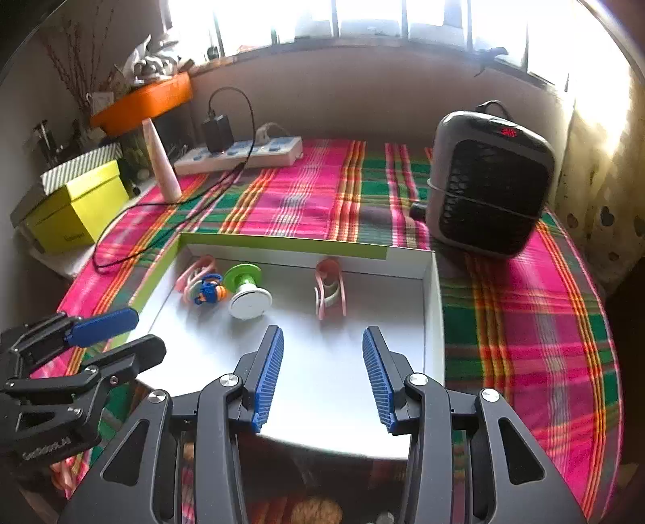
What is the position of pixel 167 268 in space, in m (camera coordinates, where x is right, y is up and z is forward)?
(-0.150, 0.002, 0.211)

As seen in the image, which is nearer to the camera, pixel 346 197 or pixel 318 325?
pixel 318 325

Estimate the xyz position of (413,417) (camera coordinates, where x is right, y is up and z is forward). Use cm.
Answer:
(2.9, -4.6, 6.4)

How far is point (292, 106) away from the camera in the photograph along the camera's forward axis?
0.46 m

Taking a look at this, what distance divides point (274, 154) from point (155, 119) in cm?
33.5

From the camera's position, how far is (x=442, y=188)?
0.19m

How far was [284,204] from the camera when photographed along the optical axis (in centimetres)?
29.4

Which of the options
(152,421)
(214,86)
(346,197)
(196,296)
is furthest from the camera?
(214,86)

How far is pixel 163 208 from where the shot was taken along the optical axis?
33.6 cm

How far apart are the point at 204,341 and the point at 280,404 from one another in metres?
0.08

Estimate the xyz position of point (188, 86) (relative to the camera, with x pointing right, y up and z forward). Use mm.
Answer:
(-317, 442, 412)

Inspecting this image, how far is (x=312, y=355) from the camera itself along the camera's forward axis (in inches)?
6.71

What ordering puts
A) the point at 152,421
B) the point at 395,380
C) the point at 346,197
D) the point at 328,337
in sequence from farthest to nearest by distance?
the point at 346,197, the point at 328,337, the point at 395,380, the point at 152,421

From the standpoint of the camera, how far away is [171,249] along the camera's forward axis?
21.5cm

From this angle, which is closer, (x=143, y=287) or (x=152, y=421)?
(x=152, y=421)

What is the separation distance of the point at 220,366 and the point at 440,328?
6.21 inches

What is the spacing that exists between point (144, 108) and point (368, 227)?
509 mm

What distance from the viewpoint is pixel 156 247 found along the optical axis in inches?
10.68

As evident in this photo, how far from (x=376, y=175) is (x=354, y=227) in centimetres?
12.6

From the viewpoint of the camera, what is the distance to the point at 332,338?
7.00 inches

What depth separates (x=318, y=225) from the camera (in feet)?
0.87

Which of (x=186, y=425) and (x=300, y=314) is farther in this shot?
(x=300, y=314)

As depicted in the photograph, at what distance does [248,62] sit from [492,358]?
0.66 meters
